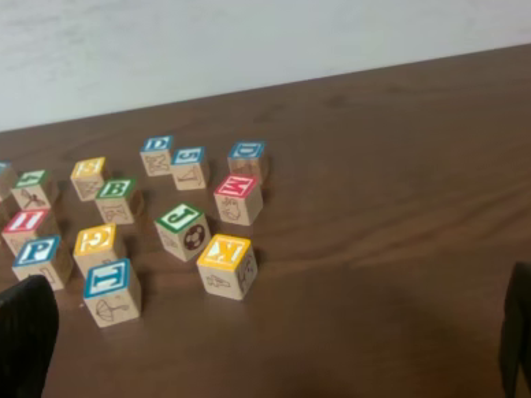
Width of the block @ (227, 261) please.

~1.7 inches

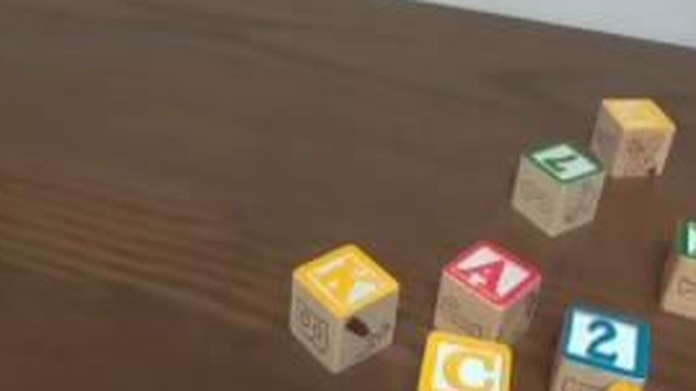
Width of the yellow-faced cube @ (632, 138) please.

~1.6 inches

